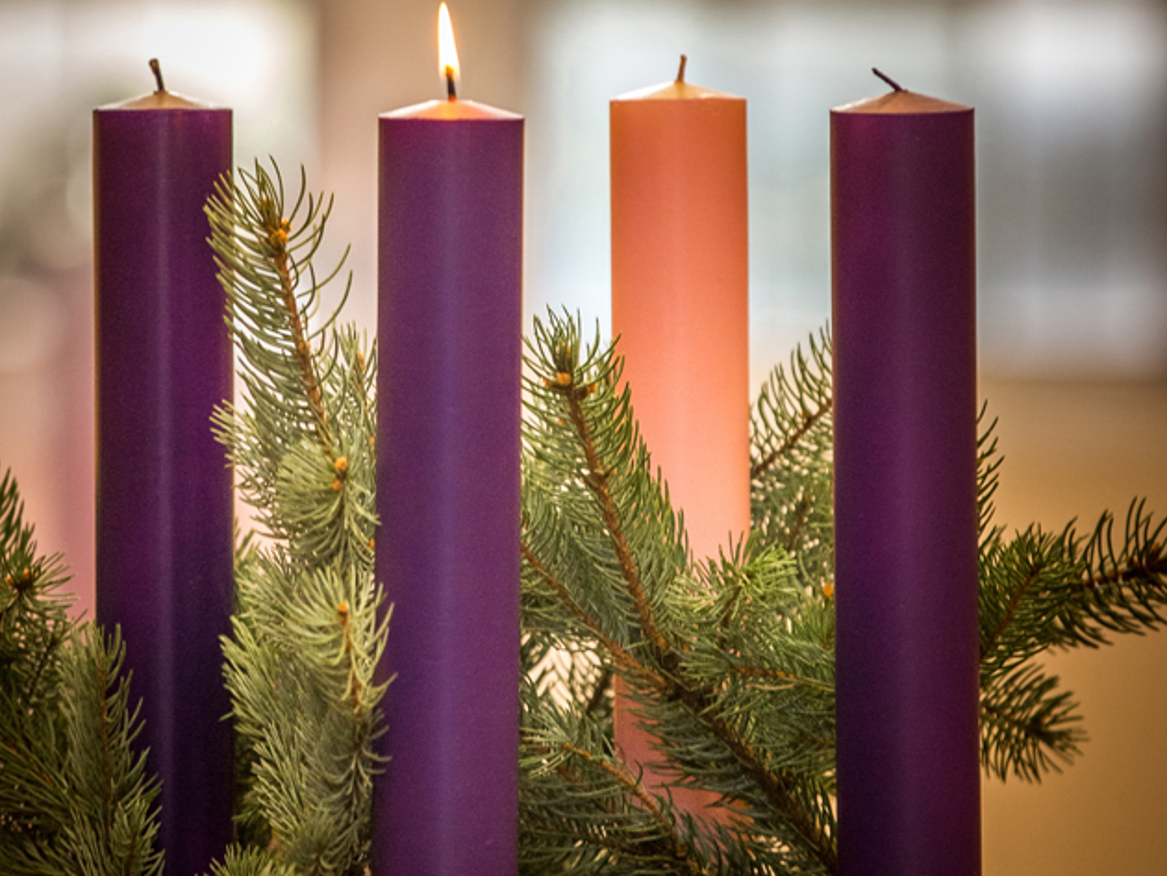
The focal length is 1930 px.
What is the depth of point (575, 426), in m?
0.590
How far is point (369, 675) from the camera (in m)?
0.538
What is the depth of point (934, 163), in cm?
54.6
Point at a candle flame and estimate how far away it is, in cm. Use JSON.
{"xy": [447, 47], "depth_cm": 57.9}
